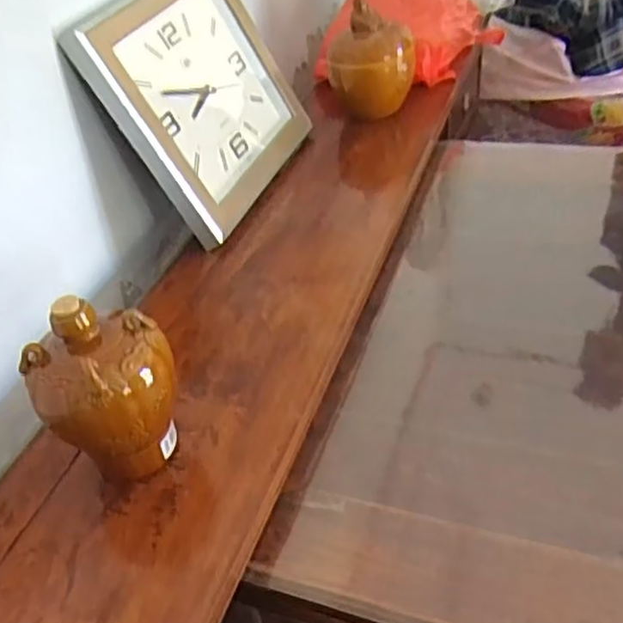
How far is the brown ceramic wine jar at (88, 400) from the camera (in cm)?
72.1
